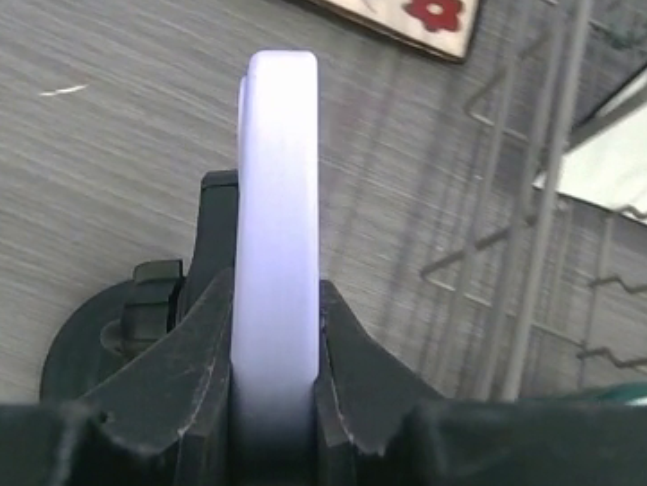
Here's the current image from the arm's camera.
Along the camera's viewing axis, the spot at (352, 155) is 423 millimetres out.
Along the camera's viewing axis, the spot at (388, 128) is 436 millimetres out.
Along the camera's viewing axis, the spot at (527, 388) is 421 millimetres out.
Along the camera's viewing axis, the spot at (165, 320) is 161 millimetres out.
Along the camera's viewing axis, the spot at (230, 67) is 411 millimetres out.
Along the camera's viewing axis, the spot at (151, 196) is 376 millimetres out.
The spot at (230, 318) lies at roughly 114 millimetres from the camera.
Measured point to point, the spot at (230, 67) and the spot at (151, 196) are 94 millimetres apart.
